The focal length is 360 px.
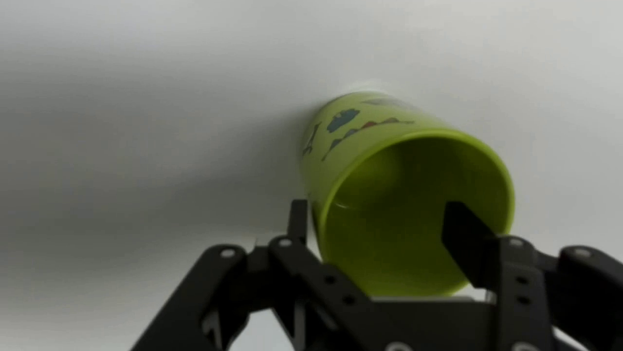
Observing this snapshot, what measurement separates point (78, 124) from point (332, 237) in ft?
0.517

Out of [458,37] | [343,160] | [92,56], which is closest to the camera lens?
[343,160]

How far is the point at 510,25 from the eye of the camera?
0.717ft

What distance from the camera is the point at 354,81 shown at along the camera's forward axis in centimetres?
21.8

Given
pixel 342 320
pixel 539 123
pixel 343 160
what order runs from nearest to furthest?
pixel 342 320 < pixel 343 160 < pixel 539 123

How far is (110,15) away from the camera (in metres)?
0.186

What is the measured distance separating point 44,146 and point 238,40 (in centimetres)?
12.7

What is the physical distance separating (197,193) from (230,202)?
2.2 centimetres

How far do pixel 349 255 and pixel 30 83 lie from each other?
195mm

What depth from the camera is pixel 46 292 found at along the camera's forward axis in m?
0.240

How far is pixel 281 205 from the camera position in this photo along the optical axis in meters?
0.242

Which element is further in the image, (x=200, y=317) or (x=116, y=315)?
(x=116, y=315)

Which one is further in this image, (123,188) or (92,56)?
(123,188)

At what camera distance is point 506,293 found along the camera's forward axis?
0.089 metres

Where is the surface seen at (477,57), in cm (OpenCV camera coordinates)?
(10.2, -7.5, 22.3)

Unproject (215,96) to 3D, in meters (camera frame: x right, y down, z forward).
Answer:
(-0.057, -0.047, 0.209)

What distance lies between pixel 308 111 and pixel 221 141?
5.6 cm

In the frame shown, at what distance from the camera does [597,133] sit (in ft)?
0.842

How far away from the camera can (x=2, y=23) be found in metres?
0.181

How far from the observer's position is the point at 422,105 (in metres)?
0.230

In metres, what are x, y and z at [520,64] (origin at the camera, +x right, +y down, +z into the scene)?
(0.133, -0.072, 0.229)

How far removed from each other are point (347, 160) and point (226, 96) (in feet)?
0.341

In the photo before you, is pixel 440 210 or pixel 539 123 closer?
pixel 440 210
